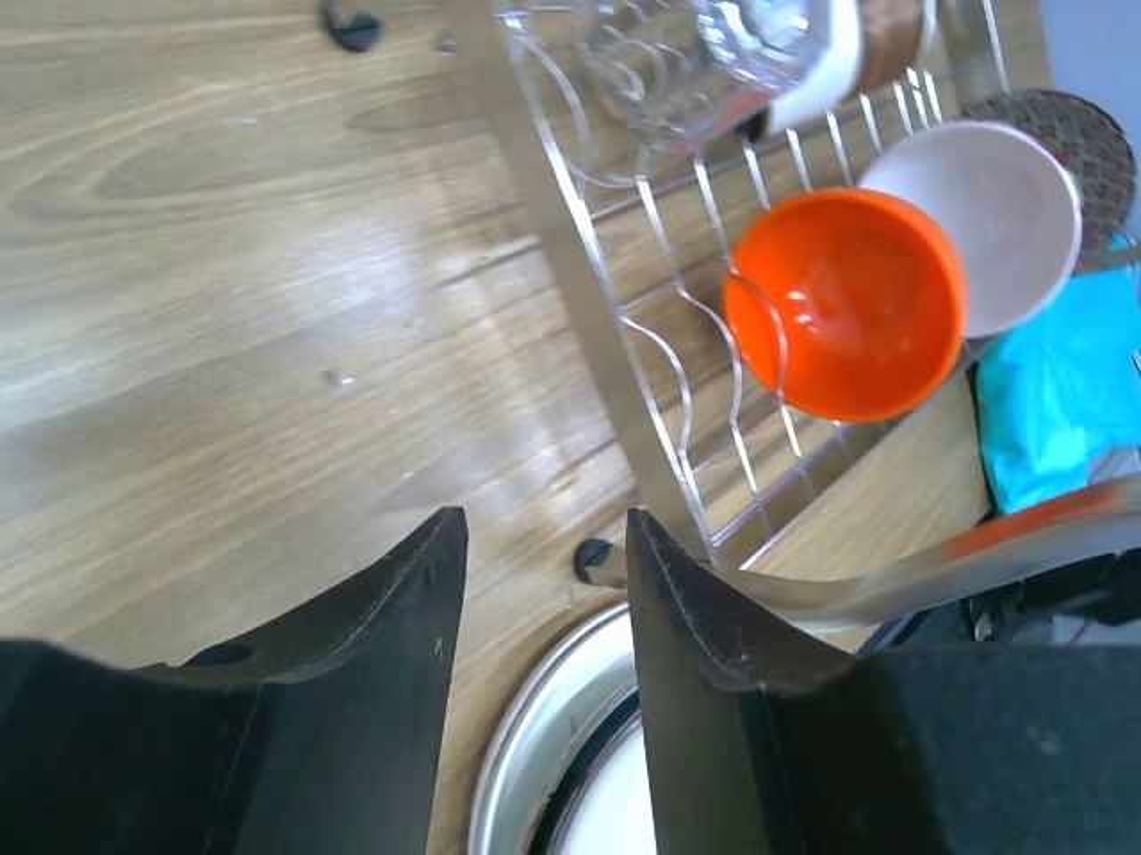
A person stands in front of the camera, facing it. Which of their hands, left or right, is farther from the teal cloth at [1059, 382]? right
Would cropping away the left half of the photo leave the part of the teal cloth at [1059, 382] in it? yes
